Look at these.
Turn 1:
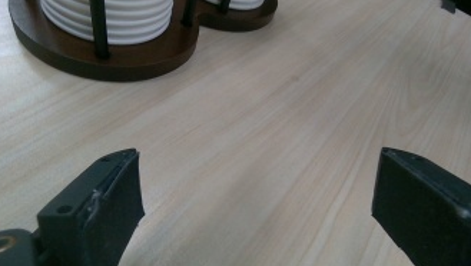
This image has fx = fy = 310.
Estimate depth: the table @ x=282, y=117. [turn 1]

192 millimetres

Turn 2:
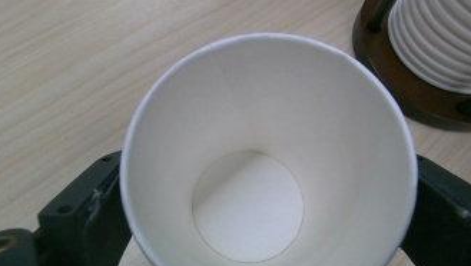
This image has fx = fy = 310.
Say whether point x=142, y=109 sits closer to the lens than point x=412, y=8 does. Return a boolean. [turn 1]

true

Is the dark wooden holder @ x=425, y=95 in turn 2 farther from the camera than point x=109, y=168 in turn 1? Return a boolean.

true

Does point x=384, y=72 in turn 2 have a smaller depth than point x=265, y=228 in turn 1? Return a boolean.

false

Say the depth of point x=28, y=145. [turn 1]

130 millimetres

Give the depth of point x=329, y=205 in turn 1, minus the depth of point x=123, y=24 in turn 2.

-32 millimetres

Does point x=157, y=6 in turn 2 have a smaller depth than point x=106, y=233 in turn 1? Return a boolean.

false

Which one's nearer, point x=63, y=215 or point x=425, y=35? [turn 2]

point x=63, y=215

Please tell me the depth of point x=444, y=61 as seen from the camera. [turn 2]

154 millimetres

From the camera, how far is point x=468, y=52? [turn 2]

143 millimetres

